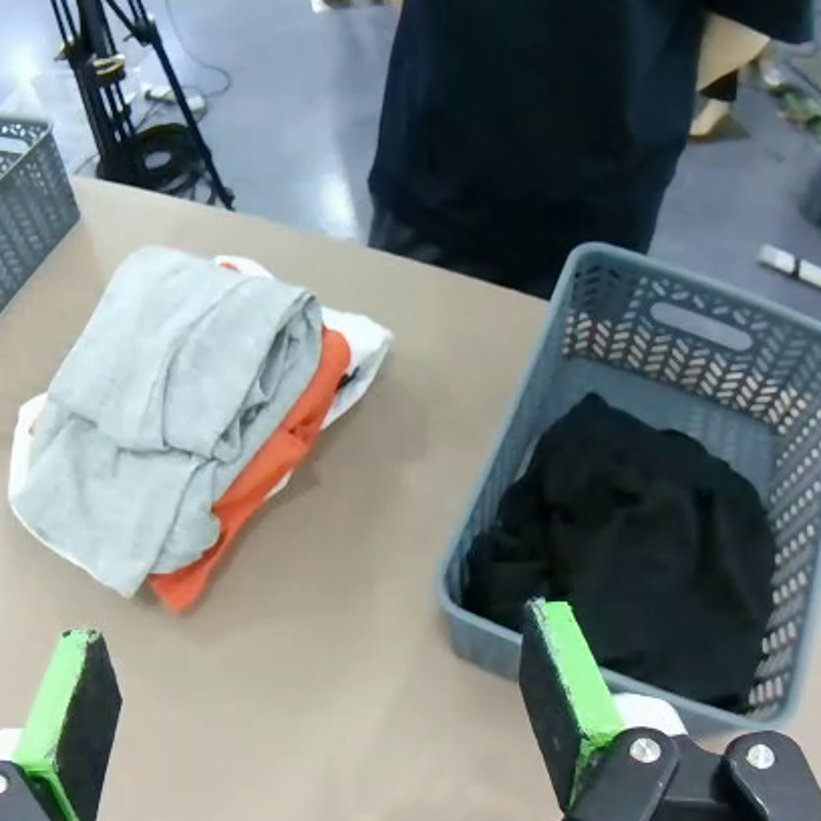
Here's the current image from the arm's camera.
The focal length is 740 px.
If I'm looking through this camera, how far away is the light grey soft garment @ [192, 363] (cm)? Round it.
49 centimetres or so.
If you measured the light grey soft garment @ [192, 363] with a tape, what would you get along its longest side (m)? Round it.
Around 0.24 metres, longest side.
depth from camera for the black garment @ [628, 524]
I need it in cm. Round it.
The depth is 46 centimetres.
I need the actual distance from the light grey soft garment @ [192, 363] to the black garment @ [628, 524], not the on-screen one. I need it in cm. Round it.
About 31 centimetres, straight-line.
